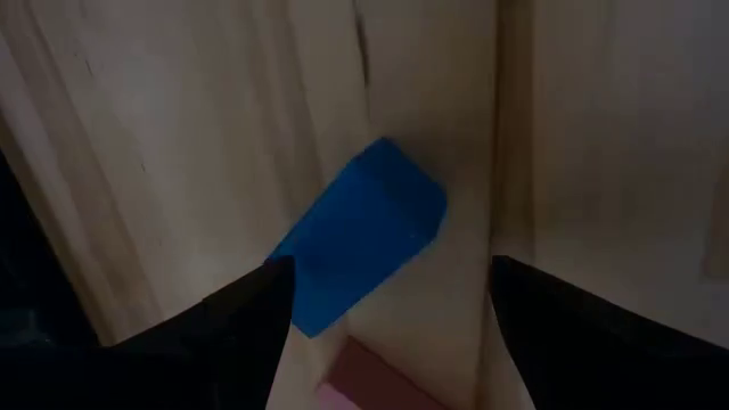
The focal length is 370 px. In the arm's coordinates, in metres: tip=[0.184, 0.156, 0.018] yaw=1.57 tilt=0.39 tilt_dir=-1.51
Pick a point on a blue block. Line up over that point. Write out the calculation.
Blue block: pixel (359, 232)
Where the gripper would land: (401, 272)
Error right in the image ≈ -0.008 m
Error up in the image ≈ 0.017 m
Image right, in the arm's axes = (cos(yaw), sin(yaw)) = (cos(1.57), sin(1.57)) = (0.001, 1.000)
Image up, in the arm's axes = (-sin(yaw), cos(yaw)) = (-1.000, 0.001)
Move = error right * image right + error up * image up = -0.008 * (0.001, 1.000) + 0.017 * (-1.000, 0.001) = (-0.017, -0.008) m
New position = tip + move = (0.184, 0.156) + (-0.017, -0.008) = (0.167, 0.148) m
Distance to move = sqrt((-0.017)^2 + (-0.008)^2) = 0.019 m
Lined up to begin with (within 0.02 m)? 0.019 < 0.02, so yes
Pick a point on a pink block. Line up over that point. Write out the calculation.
Pink block: pixel (365, 382)
Where the gripper would land: (401, 272)
Error right in the image ≈ -0.016 m
Error up in the image ≈ -0.059 m
Image right, in the arm's axes = (cos(yaw), sin(yaw)) = (cos(1.57), sin(1.57)) = (0.001, 1.000)
Image up, in the arm's axes = (-sin(yaw), cos(yaw)) = (-1.000, 0.001)
Move = error right * image right + error up * image up = -0.016 * (0.001, 1.000) + (-0.059) * (-1.000, 0.001) = (0.059, -0.016) m
New position = tip + move = (0.184, 0.156) + (0.059, -0.016) = (0.243, 0.140) m
Distance to move = sqrt(0.059^2 + (-0.016)^2) = 0.061 m
Lined up to begin with (within 0.02 m)? 0.061 >= 0.02, so no
